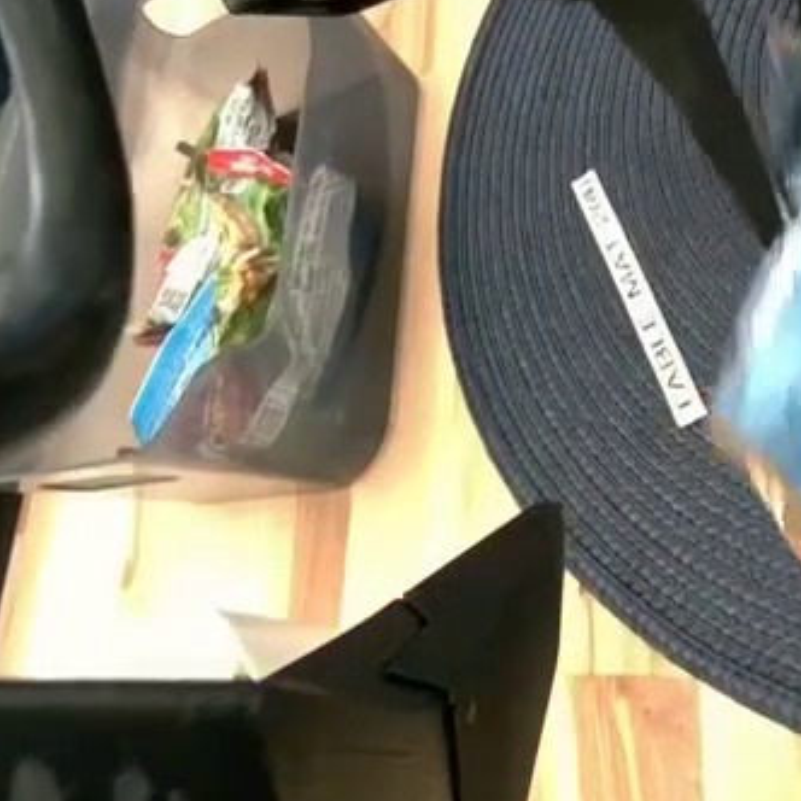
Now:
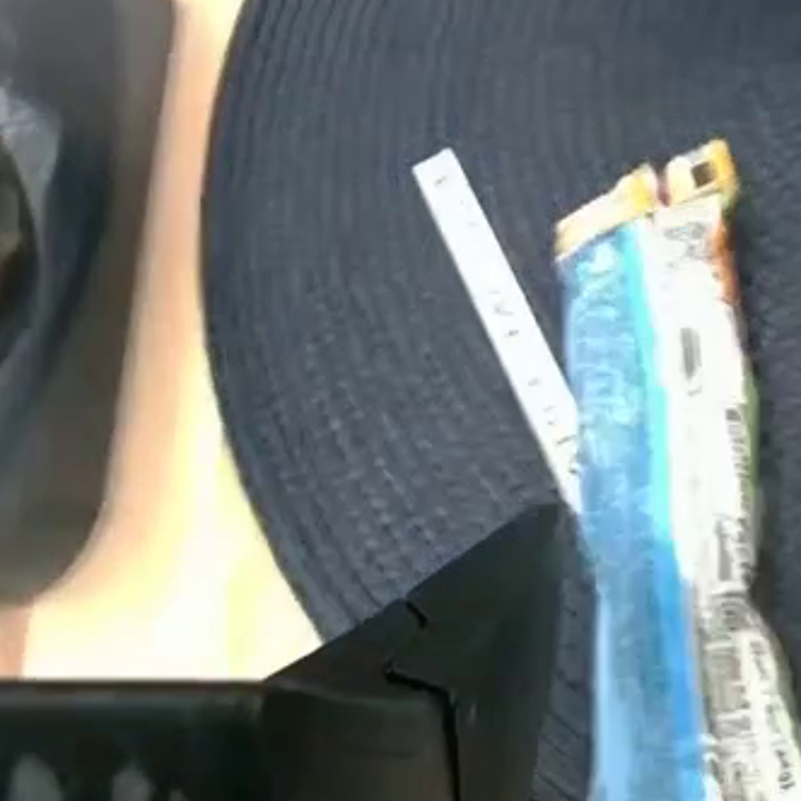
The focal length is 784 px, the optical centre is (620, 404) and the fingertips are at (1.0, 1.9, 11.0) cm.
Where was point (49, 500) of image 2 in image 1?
[359, 419]
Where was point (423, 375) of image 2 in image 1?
[578, 327]
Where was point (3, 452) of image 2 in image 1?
[333, 388]
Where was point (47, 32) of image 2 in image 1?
[348, 124]
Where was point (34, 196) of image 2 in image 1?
[343, 231]
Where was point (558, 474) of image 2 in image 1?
[664, 389]
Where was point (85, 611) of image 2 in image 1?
[381, 492]
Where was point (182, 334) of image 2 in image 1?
[431, 307]
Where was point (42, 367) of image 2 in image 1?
[352, 332]
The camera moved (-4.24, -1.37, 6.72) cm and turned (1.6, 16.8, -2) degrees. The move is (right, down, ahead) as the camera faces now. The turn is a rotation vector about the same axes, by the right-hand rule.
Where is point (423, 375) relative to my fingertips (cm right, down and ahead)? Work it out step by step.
Same point in image 1: (578, 327)
Lens distortion: small
Without the rotation = (578, 327) rotated by (-1.6, -16.8, 2) degrees = (340, 339)
Parallax in x = 340 - 423 = -83 px
Pixels from centre = 340 - 620 = -280 px
Depth = (focal length · move right - pixels from centre · move ahead) / parallax = (784 · (-4.24) - (-280) · 6.72) / (-83) = (-3324.16 - (-1881.6)) / (-83) = -1442.56 / (-83) = 17.4 cm
Right of the camera = (x - centre x) · depth / focal length = (423 - 620) · 17.4 / 784 = -4.4 cm
Down from the camera = (y - centre y) · depth / focal length = (375 - 404) · 17.4 / 784 = -0.6 cm
Offset = (right, down, depth) - fingertips = (-4.4, -0.6, 17.4) - (1.0, 1.9, 11.0) = (-5.4, -2.5, 6.4) cm
Between the fingers? no
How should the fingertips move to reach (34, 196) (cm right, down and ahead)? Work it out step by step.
Same point in image 1: (343, 231)
Lens distortion: small, but the point shifts too little to triangulate reliably
Depth ≈ 16.3 cm
Right of the camera ≈ -12.4 cm
Down from the camera ≈ -4.4 cm
Offset = (right, down, depth) - fingertips = (-12.4, -4.4, 16.3) - (1.0, 1.9, 11.0) = (-13.4, -6.3, 5.3) cm
Between the fingers? no
